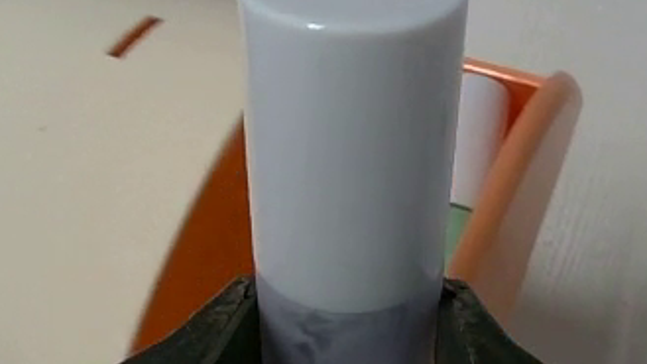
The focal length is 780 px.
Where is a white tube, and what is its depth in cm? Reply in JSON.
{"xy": [351, 26], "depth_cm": 8.8}
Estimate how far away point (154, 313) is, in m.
0.213
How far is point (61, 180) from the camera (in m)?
0.230
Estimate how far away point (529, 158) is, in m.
0.226
